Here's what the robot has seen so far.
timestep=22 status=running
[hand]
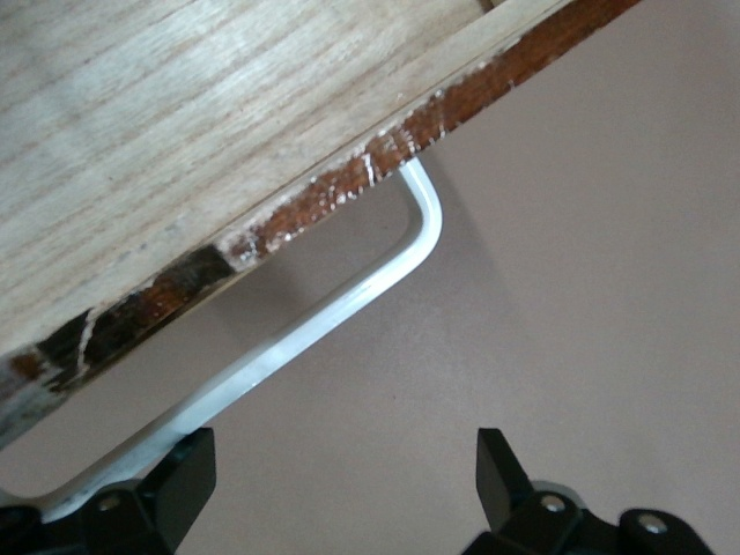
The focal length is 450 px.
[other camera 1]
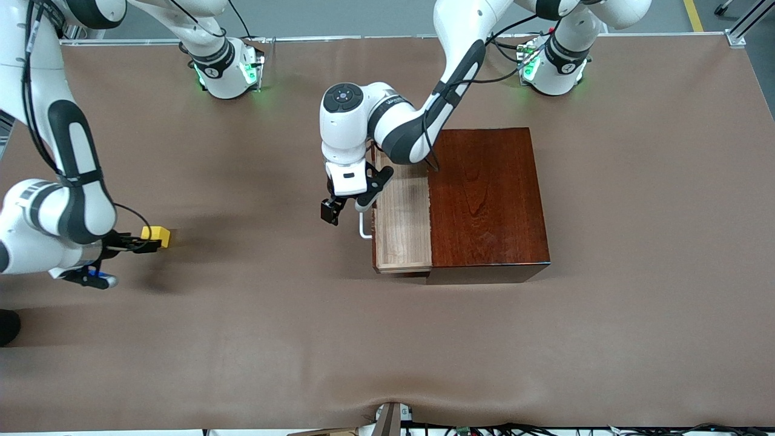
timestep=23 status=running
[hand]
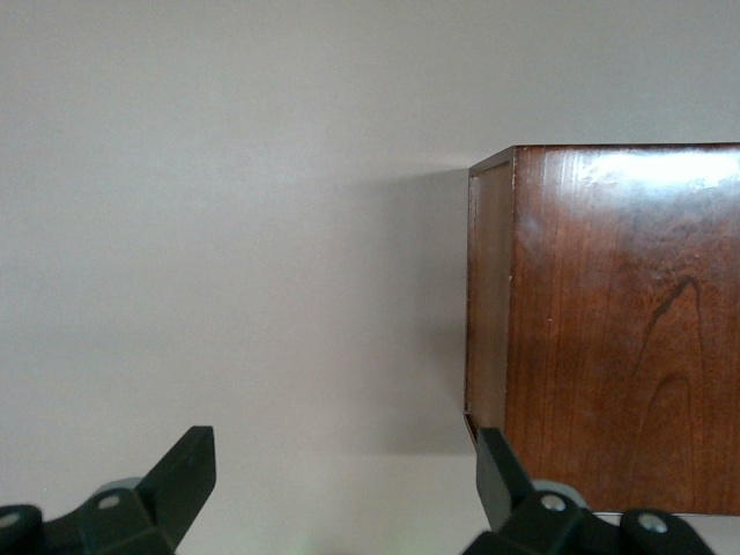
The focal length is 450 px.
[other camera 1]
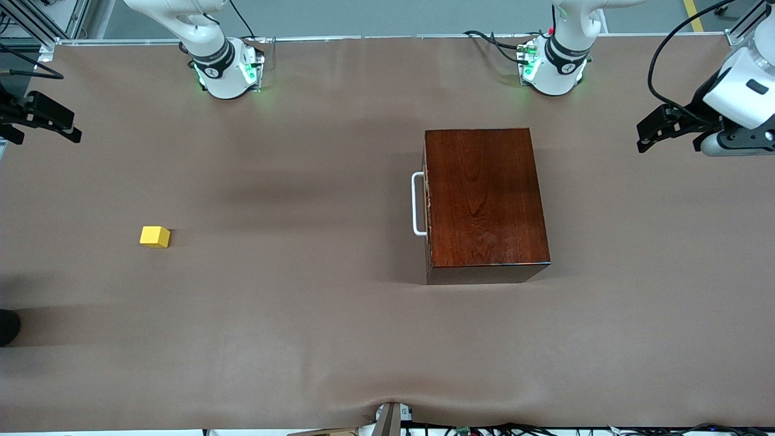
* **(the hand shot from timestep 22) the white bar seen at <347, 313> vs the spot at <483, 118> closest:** The white bar seen at <347, 313>
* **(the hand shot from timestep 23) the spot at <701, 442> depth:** 41.3cm
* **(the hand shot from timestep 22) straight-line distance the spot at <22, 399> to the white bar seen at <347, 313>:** 8.2cm
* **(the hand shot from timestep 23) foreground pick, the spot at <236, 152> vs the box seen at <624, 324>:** The box seen at <624, 324>
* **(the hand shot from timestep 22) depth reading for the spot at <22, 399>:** 8.9cm
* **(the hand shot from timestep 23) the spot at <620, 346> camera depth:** 40.1cm
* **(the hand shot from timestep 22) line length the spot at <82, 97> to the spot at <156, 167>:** 2.9cm
